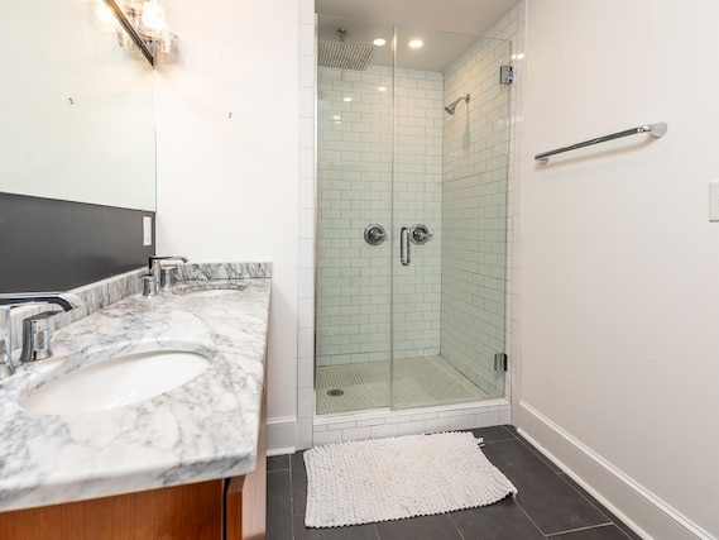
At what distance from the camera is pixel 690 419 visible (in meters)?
1.20

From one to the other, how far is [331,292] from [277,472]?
107 cm

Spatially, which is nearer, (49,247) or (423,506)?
(49,247)

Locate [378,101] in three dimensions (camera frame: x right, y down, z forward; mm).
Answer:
(129, -1103, 2505)

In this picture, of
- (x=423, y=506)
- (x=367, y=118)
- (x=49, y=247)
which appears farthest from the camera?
(x=367, y=118)

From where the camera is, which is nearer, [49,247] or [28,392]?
[28,392]

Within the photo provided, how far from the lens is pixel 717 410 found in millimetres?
1119

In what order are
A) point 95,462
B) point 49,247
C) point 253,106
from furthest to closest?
point 253,106
point 49,247
point 95,462

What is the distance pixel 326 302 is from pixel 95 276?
131 cm

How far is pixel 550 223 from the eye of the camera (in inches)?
73.4

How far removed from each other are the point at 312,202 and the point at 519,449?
1.64 metres

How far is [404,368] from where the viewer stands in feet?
8.71

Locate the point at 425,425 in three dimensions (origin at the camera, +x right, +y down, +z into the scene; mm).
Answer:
(365, 856, 2088)

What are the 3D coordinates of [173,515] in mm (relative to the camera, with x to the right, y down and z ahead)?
(-232, 308, 489)

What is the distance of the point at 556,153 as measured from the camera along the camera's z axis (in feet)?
5.77

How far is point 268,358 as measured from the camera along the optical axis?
1929 mm

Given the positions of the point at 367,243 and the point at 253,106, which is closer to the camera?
the point at 253,106

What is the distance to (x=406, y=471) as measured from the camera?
5.67 ft

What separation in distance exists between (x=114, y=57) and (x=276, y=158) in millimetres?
719

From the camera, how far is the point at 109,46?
58.0 inches

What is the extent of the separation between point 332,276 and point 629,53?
1808 mm

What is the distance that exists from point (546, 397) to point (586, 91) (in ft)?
4.75

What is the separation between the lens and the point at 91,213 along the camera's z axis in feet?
4.37
